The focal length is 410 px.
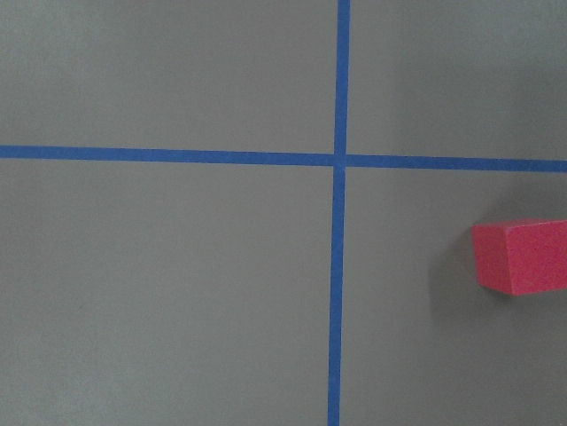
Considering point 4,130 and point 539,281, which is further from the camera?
point 4,130

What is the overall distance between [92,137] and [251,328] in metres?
0.204

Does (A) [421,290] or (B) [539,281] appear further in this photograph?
(A) [421,290]

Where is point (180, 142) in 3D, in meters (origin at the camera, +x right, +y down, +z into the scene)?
(-0.085, -0.059, 0.338)

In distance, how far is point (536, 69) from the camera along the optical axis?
345mm

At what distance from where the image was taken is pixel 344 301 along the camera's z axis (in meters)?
0.344

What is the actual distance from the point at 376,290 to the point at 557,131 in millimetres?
203

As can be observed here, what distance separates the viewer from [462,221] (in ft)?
1.133

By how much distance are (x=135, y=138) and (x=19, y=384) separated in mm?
224

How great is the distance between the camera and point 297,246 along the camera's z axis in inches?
13.46

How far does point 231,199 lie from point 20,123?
182 mm

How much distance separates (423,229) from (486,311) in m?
0.089

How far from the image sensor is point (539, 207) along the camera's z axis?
34.7cm

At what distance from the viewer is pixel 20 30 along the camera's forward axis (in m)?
0.333

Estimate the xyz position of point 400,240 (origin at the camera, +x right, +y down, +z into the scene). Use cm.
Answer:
(9.8, 2.2, 34.4)

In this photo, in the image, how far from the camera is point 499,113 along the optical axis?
13.57 inches

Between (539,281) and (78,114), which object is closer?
(539,281)

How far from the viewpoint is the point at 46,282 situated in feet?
1.105

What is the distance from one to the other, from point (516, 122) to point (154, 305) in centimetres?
33.8

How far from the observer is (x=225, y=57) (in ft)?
1.108

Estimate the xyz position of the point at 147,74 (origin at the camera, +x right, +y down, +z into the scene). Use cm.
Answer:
(-11.1, -11.5, 33.7)
